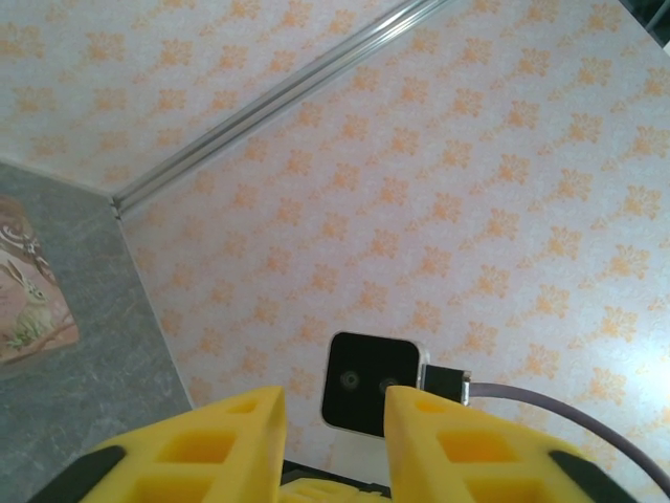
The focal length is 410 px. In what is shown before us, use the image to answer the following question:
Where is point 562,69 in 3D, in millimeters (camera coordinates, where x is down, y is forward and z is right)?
(-307, 685, 391)

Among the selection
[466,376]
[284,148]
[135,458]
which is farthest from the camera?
[284,148]

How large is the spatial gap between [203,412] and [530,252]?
67.8cm

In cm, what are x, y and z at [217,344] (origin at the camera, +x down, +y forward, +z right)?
(17.1, 76.8, -21.0)

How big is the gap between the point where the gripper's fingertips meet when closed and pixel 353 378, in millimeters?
89

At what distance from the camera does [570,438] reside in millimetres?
610

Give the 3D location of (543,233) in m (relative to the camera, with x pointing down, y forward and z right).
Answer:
(-0.031, 0.658, 0.344)

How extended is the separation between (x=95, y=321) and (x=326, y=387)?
523 millimetres

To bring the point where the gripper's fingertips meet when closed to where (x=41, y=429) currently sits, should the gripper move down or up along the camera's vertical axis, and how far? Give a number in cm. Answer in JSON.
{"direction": "down", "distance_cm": 15.4}

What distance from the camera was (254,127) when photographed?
796mm

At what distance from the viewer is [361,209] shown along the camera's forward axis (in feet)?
2.412

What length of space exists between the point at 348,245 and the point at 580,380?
1.380 feet

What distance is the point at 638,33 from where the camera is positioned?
66.5cm

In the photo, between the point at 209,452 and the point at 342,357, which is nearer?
the point at 209,452

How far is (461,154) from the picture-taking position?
2.316 feet

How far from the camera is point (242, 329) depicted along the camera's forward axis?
760 millimetres

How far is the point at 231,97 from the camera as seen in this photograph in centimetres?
74.4

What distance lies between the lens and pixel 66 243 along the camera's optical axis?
2.011 feet

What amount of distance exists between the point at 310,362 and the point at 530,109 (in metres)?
0.571

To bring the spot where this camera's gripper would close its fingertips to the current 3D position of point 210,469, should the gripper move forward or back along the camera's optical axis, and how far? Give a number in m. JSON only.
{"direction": "back", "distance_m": 0.035}

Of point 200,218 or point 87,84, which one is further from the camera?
point 200,218

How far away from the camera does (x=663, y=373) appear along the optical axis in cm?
59.6

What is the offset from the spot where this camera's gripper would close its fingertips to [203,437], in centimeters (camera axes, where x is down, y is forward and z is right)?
(-0.2, -2.2, -2.3)

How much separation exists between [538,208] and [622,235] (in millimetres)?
127

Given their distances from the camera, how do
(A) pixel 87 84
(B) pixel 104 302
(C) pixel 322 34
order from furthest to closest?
1. (C) pixel 322 34
2. (B) pixel 104 302
3. (A) pixel 87 84

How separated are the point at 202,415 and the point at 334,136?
0.732 m

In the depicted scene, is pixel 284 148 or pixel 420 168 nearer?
pixel 420 168
